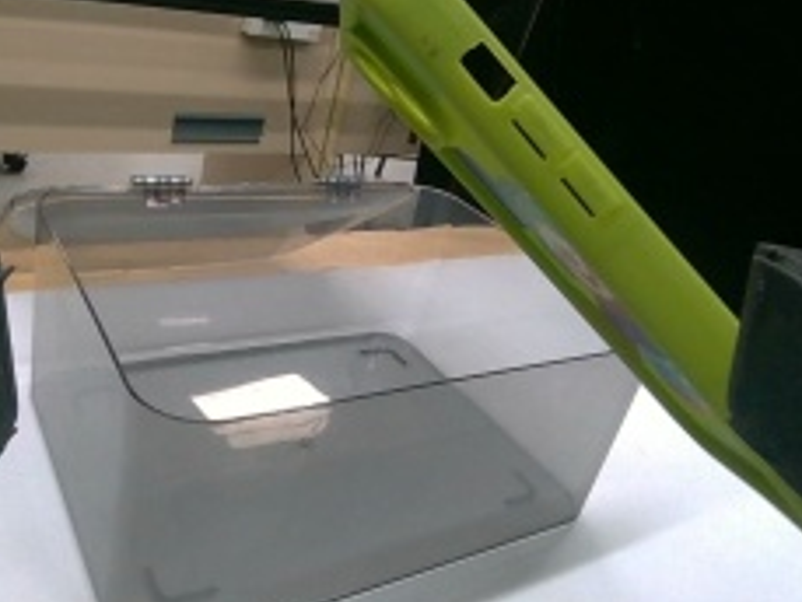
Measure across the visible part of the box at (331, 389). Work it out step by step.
Physical size: about 19.3 cm
Edge pixels: (268, 188), (391, 579)
Size in pixels = sqrt((391 - 268)^2 + (579 - 188)^2) = 410 px
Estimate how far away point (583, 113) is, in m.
1.568
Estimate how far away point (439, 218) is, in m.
0.432
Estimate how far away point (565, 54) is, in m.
1.490
